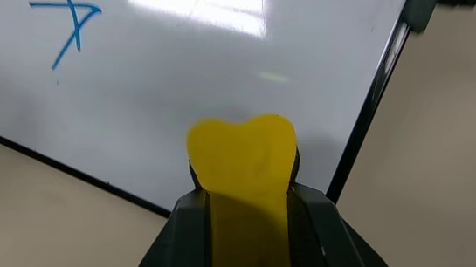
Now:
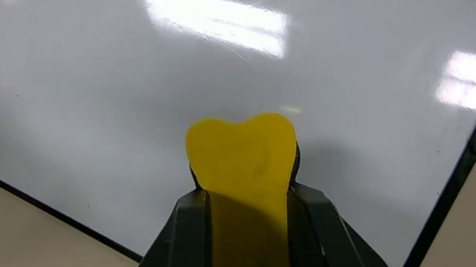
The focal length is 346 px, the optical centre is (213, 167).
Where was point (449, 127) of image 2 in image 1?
[387, 14]
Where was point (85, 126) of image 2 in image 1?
[27, 46]
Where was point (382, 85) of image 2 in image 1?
out of view
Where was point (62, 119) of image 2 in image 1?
[4, 41]
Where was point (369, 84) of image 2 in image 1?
out of view
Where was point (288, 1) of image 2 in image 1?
out of view
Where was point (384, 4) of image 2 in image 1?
out of view
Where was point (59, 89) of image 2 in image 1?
out of view
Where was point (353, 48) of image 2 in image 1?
out of view
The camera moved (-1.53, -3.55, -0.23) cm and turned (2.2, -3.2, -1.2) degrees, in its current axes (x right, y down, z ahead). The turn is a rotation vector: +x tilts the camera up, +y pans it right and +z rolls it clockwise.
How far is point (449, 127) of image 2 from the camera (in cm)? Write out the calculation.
In image 1: (387, 14)
Lens distortion: small
Corrected for the turn = (387, 14) rotated by (-2.2, 3.2, 1.2) degrees = (412, 29)
Parallax in y = 29 − 127 = -98 px
Pixels from centre = 29 − 167 = -138 px
Depth = (focal length × move down − pixels from centre × move ahead) ÷ parallax = (346 × (-3.55) − (-138) × (-0.23)) ÷ (-98) = (-1228.3 − 31.74) ÷ (-98) = -1260.04 ÷ (-98) = 12.9 cm
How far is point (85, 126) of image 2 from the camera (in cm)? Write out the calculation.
In image 1: (27, 46)
Lens distortion: small
Corrected for the turn = (27, 46) rotated by (-2.2, 3.2, 1.2) degrees = (56, 60)
Parallax in y = 60 − 126 = -66 px
Pixels from centre = 60 − 167 = -107 px
Depth = (focal length × move down − pixels from centre × move ahead) ÷ parallax = (346 × (-3.55) − (-107) × (-0.23)) ÷ (-66) = (-1228.3 − 24.61) ÷ (-66) = -1252.91 ÷ (-66) = 19.0 cm
